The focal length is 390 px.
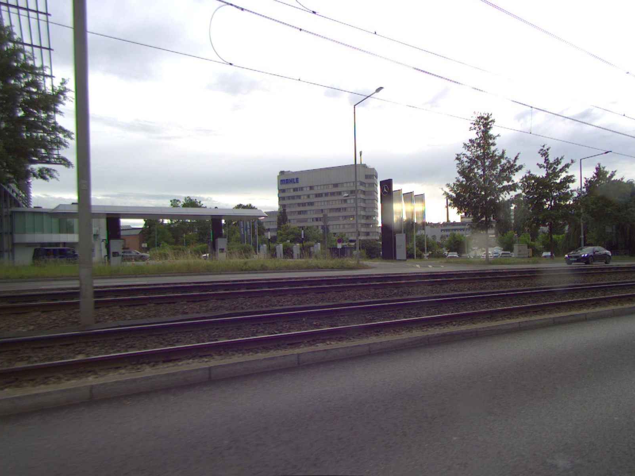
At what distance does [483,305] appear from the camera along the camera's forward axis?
9.81 metres

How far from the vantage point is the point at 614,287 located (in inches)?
550

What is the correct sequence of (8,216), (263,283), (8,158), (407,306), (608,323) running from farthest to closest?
1. (8,216)
2. (8,158)
3. (263,283)
4. (407,306)
5. (608,323)

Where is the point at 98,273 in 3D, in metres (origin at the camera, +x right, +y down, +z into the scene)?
(-10.34, 1.64, 18.61)

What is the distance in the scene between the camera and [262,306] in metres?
8.29

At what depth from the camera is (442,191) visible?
36036 mm

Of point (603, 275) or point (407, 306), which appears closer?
point (407, 306)

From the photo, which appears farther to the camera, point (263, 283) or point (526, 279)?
point (526, 279)

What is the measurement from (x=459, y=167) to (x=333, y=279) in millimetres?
26915

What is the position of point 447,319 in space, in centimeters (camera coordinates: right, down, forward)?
(264, 160, 789)

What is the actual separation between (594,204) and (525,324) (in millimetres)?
50574

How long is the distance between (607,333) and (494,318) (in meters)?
1.74

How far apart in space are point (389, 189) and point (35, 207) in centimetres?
3970

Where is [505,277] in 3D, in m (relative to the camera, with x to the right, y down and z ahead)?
(6.88, 1.39, 14.21)

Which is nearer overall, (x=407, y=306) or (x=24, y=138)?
(x=407, y=306)

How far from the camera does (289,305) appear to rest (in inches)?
338

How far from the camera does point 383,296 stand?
1003 centimetres

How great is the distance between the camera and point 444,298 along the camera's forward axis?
10.2 m

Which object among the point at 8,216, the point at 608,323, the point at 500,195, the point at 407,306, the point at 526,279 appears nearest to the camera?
the point at 608,323

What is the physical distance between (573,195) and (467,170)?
1234 centimetres

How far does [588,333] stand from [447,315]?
244 cm

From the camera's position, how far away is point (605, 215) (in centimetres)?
4594

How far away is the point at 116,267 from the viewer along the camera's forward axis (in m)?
19.6
